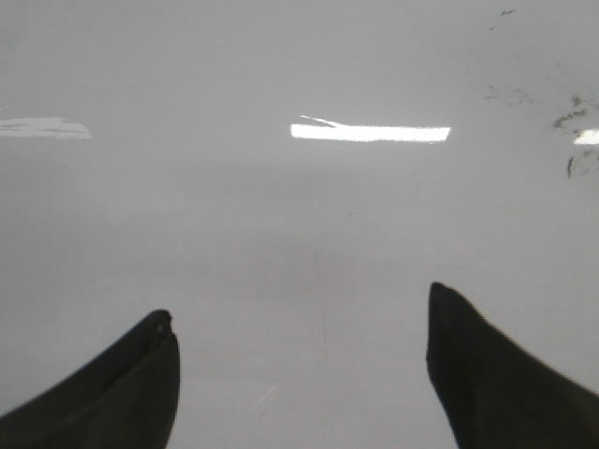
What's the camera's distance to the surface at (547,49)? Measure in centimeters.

32.7 cm

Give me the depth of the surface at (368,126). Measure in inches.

13.5 in

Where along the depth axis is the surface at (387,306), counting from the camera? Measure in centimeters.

36.2 cm

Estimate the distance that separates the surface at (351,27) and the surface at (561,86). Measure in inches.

6.1 in

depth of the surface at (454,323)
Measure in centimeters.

10.0 cm

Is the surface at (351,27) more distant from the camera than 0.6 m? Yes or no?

no

